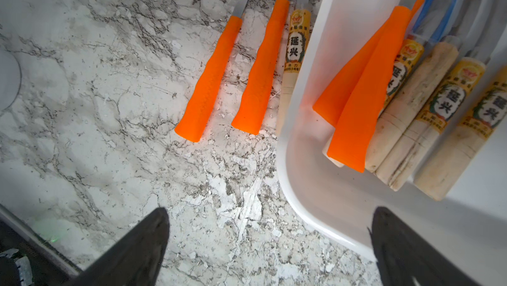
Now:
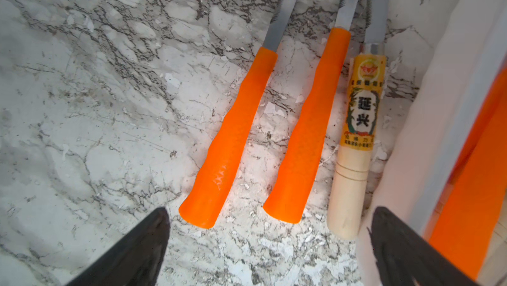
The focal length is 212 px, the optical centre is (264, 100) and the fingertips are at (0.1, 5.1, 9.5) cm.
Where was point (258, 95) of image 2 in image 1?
[229, 48]
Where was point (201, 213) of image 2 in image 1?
[189, 129]
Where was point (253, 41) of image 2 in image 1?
[228, 14]
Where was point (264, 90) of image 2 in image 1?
[234, 45]
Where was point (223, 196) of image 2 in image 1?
[205, 118]
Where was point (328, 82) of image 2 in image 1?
[274, 34]
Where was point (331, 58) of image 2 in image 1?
[276, 18]
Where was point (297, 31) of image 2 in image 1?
[256, 5]
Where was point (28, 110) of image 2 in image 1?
[87, 72]
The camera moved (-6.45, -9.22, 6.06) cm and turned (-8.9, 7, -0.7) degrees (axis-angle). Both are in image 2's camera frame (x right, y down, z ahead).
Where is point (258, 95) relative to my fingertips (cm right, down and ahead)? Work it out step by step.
In image 1: (229, 48)
Lens distortion: small
With the camera's turn undone = (229, 48) rotated by (8.9, -7, 0.7) degrees = (200, 9)
Shift in y = 9 − 95 = -86 px
Pixels from centre = 9 − 100 = -91 px
Depth = (focal length × move down − pixels from centre × move ahead) ÷ shift = (212 × (-9.22) − (-91) × 6.06) ÷ (-86) = (-1954.64 − (-551.46)) ÷ (-86) = -1403.18 ÷ (-86) = 16.3 cm
Right of the camera = (x − centre x) × depth ÷ focal length = (258 − 264) × 16.3 ÷ 212 = -0.5 cm
Down from the camera = (y − centre y) × depth ÷ focal length = (95 − 100) × 16.3 ÷ 212 = -0.4 cm
Offset = (right, down, depth) − fingertips = (-0.5, -0.4, 16.3) − (0.1, 5.1, 9.5) = (-0.6, -5.5, 6.8) cm
Would the fingertips close on that exact spot? no
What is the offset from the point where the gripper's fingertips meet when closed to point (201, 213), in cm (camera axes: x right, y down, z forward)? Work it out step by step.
In image 1: (189, 129)
Lens distortion: small
With the camera's turn undone = (189, 129) rotated by (8.9, -7, 0.7) degrees = (159, 95)
Shift in y = 95 − 213 = -118 px
Pixels from centre = 95 − 100 = -5 px
Depth = (focal length × move down − pixels from centre × move ahead) ÷ shift = (212 × (-9.22) − (-5) × 6.06) ÷ (-118) = (-1954.64 − (-30.3)) ÷ (-118) = -1924.34 ÷ (-118) = 16.3 cm
Right of the camera ≈ -4.9 cm
Down from the camera ≈ 8.2 cm
Offset = (right, down, depth) − fingertips = (-4.9, 8.2, 16.3) − (0.1, 5.1, 9.5) = (-5.0, 3.1, 6.8) cm
Would the fingertips close on that exact spot? no
